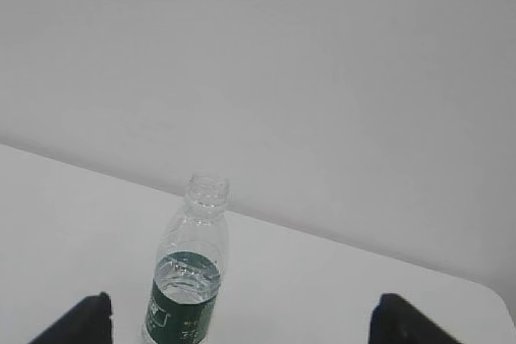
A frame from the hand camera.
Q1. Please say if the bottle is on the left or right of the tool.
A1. left

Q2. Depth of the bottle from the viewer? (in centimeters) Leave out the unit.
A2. 38.1

